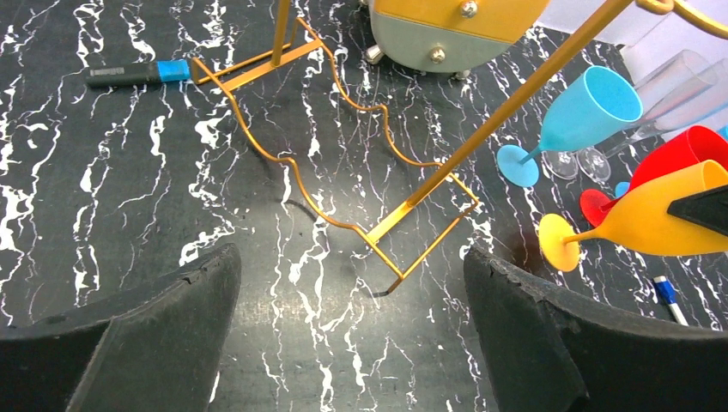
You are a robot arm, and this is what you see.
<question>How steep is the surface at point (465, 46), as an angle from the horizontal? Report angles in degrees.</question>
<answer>89</answer>
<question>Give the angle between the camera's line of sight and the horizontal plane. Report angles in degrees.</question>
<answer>58</answer>
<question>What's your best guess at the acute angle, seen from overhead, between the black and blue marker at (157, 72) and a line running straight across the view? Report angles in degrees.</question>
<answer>24</answer>
